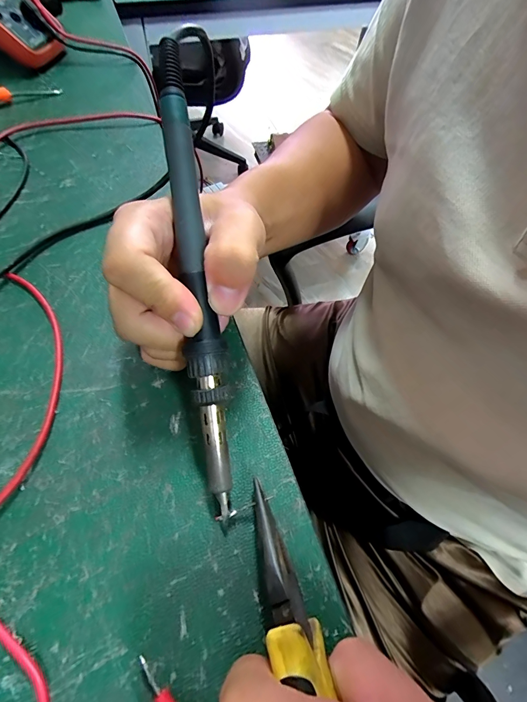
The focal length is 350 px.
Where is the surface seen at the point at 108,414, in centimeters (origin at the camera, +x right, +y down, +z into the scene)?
(-9.2, 3.8, 20.4)

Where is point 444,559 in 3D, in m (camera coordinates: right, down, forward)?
(0.171, 0.196, 0.326)

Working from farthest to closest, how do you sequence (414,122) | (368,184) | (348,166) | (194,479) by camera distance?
(368,184), (348,166), (414,122), (194,479)

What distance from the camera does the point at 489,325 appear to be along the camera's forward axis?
0.637 feet

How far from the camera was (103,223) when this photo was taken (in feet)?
0.92

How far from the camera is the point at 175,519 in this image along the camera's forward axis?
0.18 m

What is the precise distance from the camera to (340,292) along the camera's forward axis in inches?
51.38

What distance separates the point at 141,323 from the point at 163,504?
0.313 ft

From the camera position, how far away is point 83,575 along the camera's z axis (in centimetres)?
16.6

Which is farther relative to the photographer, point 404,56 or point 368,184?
point 368,184

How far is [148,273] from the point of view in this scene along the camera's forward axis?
0.485 ft

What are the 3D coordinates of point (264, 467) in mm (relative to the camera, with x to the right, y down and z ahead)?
(1, 65, 193)

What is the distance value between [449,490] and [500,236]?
7.56 inches

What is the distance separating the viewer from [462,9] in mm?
184

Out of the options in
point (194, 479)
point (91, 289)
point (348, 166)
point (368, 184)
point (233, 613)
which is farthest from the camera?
point (368, 184)

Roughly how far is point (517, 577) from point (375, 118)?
417mm

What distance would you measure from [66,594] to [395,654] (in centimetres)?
29.6

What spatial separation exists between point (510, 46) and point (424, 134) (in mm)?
49

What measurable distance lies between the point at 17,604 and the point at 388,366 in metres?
0.26

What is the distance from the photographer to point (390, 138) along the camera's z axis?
25.3 cm

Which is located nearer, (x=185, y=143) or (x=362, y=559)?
(x=185, y=143)

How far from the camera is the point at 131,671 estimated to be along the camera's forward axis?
0.489ft

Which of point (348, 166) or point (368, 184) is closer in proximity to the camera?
point (348, 166)
